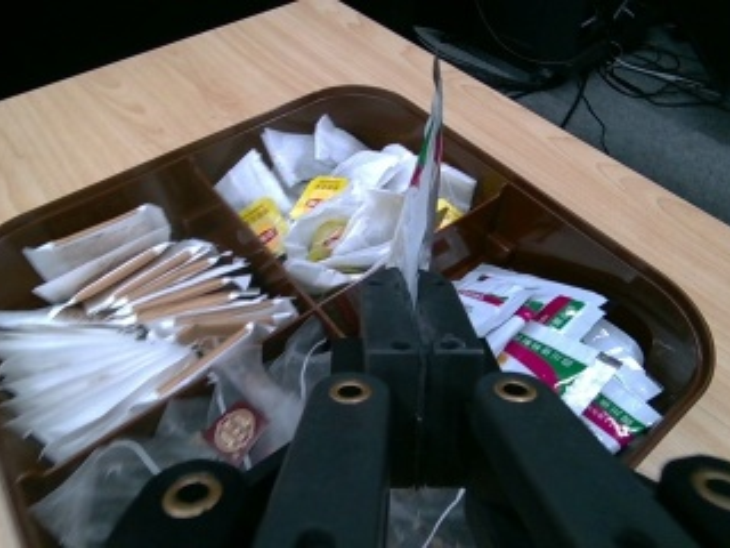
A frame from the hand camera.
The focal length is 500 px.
Distance from camera to point (642,83): does it exceed 300 centimetres? (yes/no)

no

How far does the camera sit from point (639,437), in centimeters? No need to be exact.

around 19 centimetres

Range to point (67,165), in centimeters? No need to be exact.

around 36 centimetres

